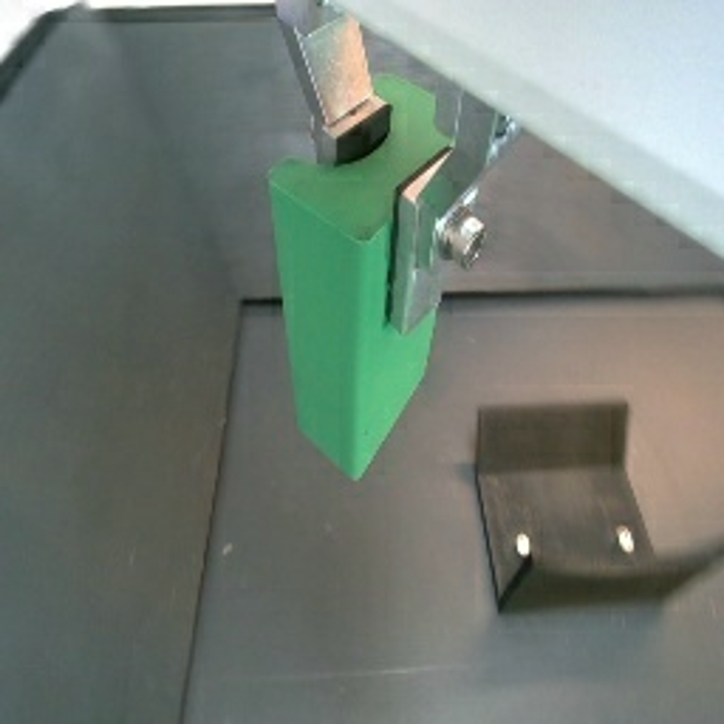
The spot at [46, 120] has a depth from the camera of 13 inches.
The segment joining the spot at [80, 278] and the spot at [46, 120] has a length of 4 inches.
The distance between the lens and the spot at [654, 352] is 16 inches.
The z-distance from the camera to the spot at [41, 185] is 12 inches.
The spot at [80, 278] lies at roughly 12 inches from the camera.
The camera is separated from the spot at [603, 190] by 17 inches.
